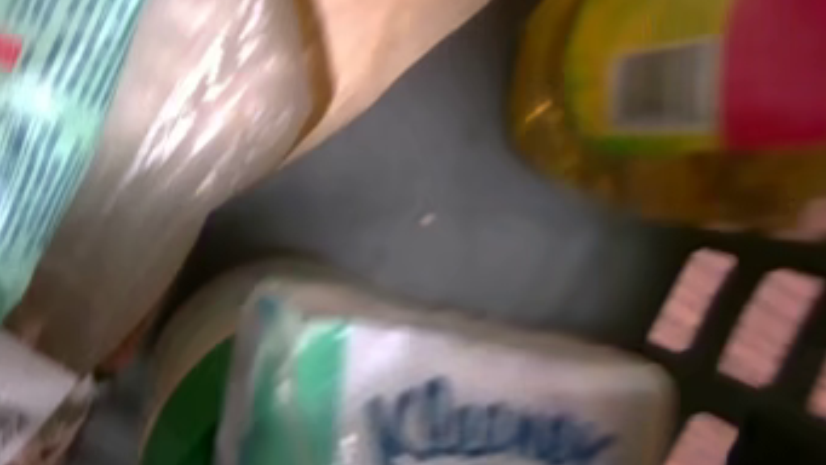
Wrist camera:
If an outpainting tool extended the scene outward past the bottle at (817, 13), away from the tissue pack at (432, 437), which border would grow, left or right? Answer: right
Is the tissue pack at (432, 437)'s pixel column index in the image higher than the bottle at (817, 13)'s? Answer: no
